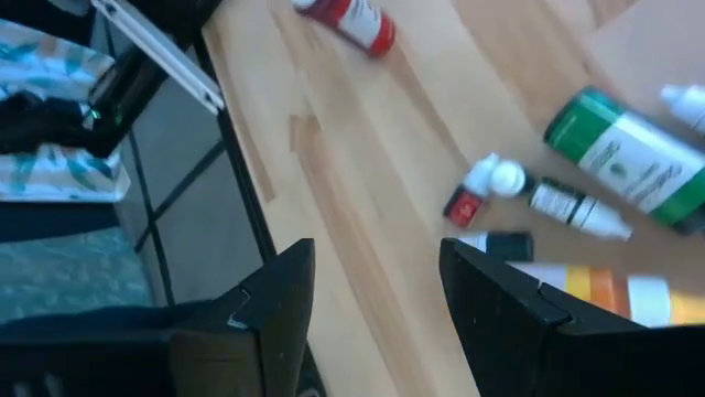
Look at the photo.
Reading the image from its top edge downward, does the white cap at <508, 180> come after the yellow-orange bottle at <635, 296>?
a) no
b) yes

a

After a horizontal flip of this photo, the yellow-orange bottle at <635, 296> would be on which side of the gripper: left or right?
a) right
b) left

b

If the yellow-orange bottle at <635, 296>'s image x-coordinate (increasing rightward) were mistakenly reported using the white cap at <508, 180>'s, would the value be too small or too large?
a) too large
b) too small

b

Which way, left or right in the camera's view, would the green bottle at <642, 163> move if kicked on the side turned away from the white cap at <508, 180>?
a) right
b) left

b

